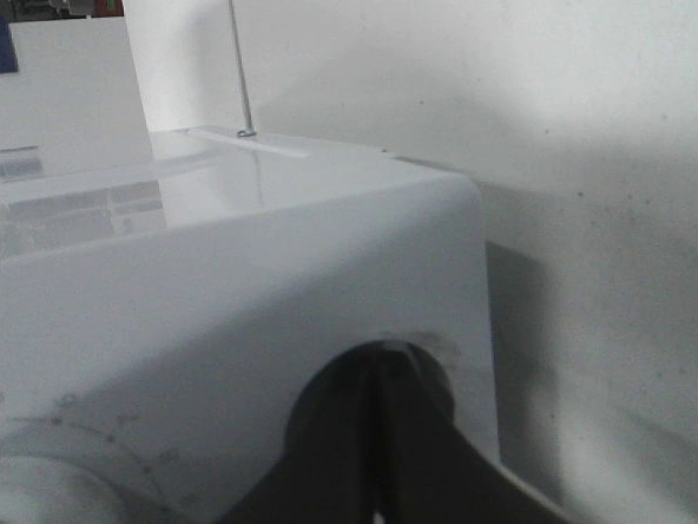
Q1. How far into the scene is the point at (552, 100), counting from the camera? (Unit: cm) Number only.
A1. 11.6

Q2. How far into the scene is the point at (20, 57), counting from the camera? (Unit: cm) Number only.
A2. 171.1

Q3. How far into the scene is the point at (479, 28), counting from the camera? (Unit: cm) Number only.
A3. 13.4

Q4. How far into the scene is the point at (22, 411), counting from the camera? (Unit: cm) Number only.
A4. 8.7

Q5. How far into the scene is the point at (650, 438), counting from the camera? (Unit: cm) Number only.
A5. 10.6

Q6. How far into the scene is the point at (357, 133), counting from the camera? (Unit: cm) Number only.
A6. 20.3

